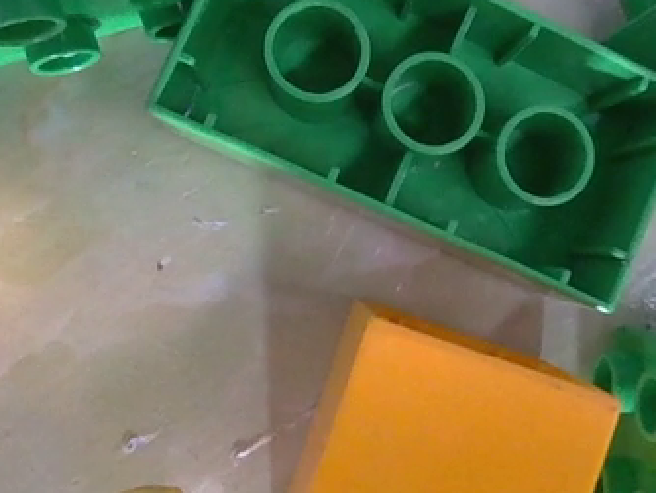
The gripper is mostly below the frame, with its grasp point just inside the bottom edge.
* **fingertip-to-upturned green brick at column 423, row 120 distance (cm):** 5
